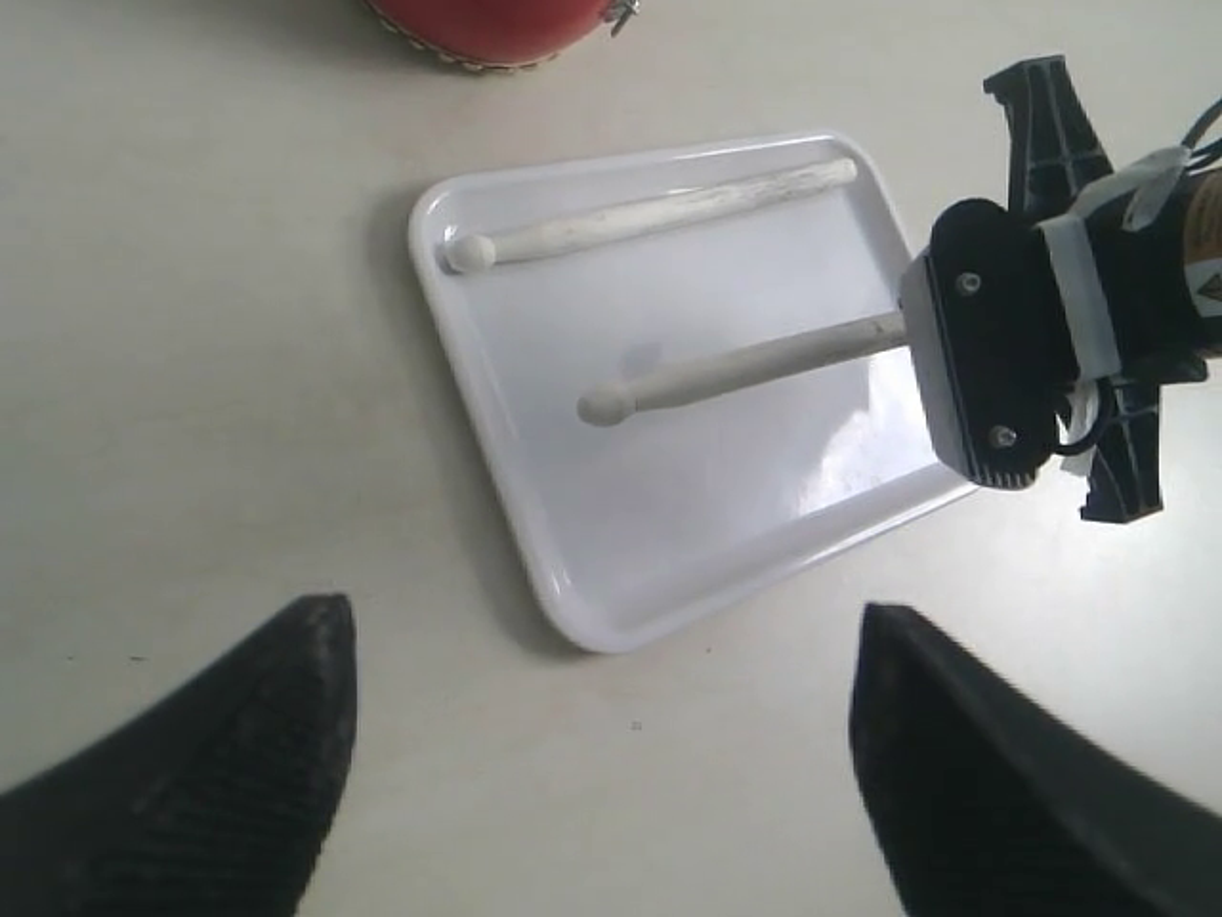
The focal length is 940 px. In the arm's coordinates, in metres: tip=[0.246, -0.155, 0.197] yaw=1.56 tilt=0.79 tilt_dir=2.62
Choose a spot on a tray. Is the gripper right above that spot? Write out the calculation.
Tray: at (652, 520)
Where the gripper would land: (313, 700)
Gap right in the image ≈ 0.125 m
Gap up in the image ≈ 0.069 m
Image right, in the arm's axes = (cos(yaw), sin(yaw)) = (cos(1.56), sin(1.56)) = (0.011, 1.000)
Image up, in the arm's axes = (-sin(yaw), cos(yaw)) = (-1.000, 0.011)
Move = gap right * image right + gap up * image up = 0.125 * (0.011, 1.000) + 0.069 * (-1.000, 0.011) = (-0.068, 0.126) m
Target = tip + move = (0.246, -0.155) + (-0.068, 0.126) = (0.178, -0.029) m
Distance to move = sqrt((-0.068)^2 + 0.126^2) = 0.143 m
Lined up (within 0.02 m)? 0.143 >= 0.02, so no
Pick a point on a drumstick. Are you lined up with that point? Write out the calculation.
Drumstick: at (625, 220)
Where the gripper would land: (313, 700)
Gap right in the image ≈ 0.112 m
Gap up in the image ≈ 0.199 m
Image right, in the arm's axes = (cos(yaw), sin(yaw)) = (cos(1.56), sin(1.56)) = (0.011, 1.000)
Image up, in the arm's axes = (-sin(yaw), cos(yaw)) = (-1.000, 0.011)
Move = gap right * image right + gap up * image up = 0.112 * (0.011, 1.000) + 0.199 * (-1.000, 0.011) = (-0.198, 0.114) m
Target = tip + move = (0.246, -0.155) + (-0.198, 0.114) = (0.048, -0.041) m
Distance to move = sqrt((-0.198)^2 + 0.114^2) = 0.228 m
Lined up (within 0.02 m)? 0.228 >= 0.02, so no
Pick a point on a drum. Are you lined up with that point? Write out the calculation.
Drum: at (472, 33)
Where the gripper would land: (313, 700)
Gap right in the image ≈ 0.032 m
Gap up in the image ≈ 0.250 m
Image right, in the arm's axes = (cos(yaw), sin(yaw)) = (cos(1.56), sin(1.56)) = (0.011, 1.000)
Image up, in the arm's axes = (-sin(yaw), cos(yaw)) = (-1.000, 0.011)
Move = gap right * image right + gap up * image up = 0.032 * (0.011, 1.000) + 0.250 * (-1.000, 0.011) = (-0.250, 0.035) m
Target = tip + move = (0.246, -0.155) + (-0.250, 0.035) = (-0.004, -0.120) m
Distance to move = sqrt((-0.250)^2 + 0.035^2) = 0.252 m
Lined up (within 0.02 m)? 0.252 >= 0.02, so no
